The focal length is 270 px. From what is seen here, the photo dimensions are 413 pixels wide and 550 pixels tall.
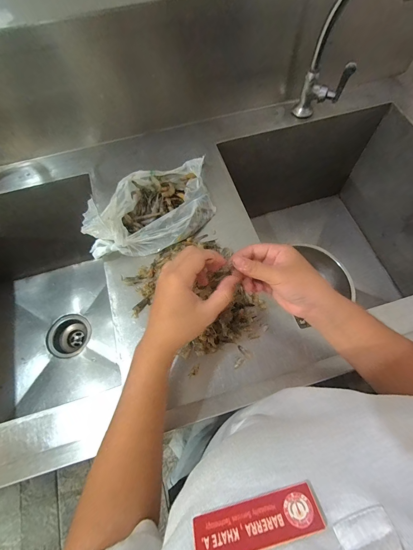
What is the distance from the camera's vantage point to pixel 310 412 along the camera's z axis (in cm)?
23.2

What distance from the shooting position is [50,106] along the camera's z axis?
1.592 ft

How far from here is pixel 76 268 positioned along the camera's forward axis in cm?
79.5

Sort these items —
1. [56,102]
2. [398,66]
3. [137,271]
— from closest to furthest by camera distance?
[137,271] < [56,102] < [398,66]

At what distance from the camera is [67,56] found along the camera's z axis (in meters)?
0.441

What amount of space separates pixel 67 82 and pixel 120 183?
7.81 inches

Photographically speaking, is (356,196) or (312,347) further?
(356,196)

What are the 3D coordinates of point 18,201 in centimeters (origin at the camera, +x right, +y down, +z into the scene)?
(-37.2, -14.7, 54.4)

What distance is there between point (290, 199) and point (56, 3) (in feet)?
2.224

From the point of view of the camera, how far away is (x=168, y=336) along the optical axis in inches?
10.89

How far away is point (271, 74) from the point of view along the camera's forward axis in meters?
0.592

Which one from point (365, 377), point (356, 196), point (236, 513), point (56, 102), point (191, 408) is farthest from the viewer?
point (356, 196)

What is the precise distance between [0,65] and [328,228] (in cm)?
81.3

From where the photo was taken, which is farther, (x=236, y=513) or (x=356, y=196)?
(x=356, y=196)

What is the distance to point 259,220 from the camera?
83.0 centimetres

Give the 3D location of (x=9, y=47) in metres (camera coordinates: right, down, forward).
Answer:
(-0.289, -0.334, 0.401)

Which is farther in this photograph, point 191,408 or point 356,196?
point 356,196

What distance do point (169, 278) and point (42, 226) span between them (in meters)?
0.499

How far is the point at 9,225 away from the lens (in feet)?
1.965

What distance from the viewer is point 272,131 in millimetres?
579

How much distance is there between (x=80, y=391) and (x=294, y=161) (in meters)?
0.786

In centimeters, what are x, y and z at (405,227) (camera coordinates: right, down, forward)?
(48.3, -11.5, 66.7)

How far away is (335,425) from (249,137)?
0.552 metres
